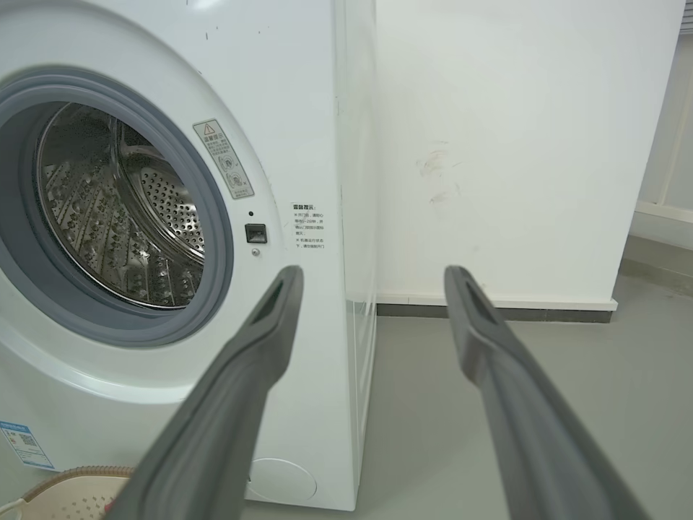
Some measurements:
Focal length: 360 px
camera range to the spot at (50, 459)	0.62m.
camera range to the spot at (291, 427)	0.49m.
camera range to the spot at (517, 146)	0.87m.
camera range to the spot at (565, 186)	0.89m.
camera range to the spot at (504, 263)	0.99m.
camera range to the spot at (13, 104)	0.38m.
